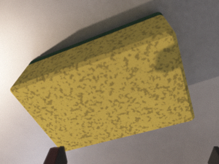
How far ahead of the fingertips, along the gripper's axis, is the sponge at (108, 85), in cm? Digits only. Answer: 3.7
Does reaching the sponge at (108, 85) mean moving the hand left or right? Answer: left
